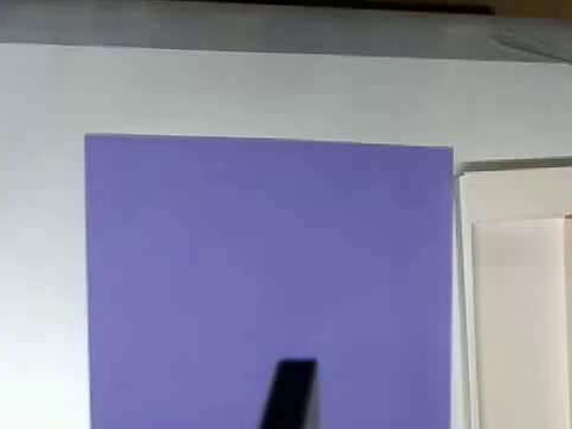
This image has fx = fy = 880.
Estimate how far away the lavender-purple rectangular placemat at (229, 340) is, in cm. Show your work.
True size ≈ 25.5 cm
Edges: (90, 338), (449, 345)
Apparent size = √((449 − 90)² + (345 − 338)²) = 359 px
Distance from the camera = focal length × true size / apparent size = 880 × 25.5 / 359 = 62.5 cm
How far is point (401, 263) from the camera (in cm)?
64.4
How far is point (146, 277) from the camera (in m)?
0.603
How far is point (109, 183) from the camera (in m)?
0.593
